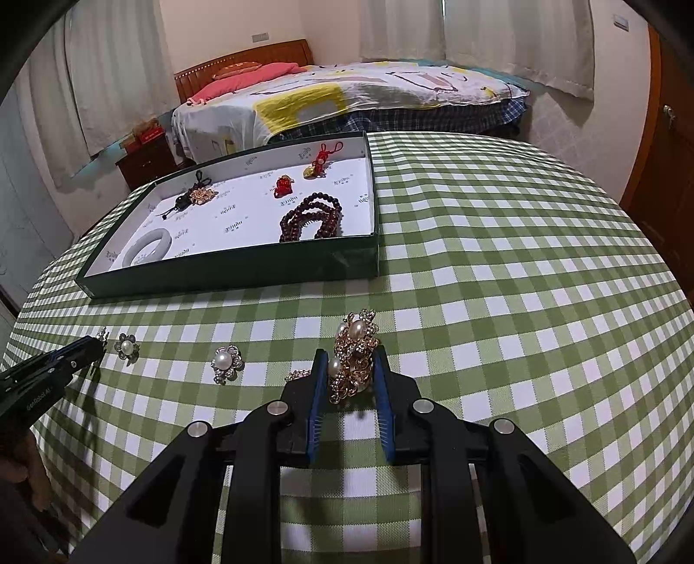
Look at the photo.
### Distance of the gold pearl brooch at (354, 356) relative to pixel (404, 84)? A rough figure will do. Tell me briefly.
33 inches

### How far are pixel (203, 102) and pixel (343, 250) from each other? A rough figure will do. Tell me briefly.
roughly 80 inches

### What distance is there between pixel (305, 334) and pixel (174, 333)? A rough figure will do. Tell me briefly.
Roughly 4 inches.

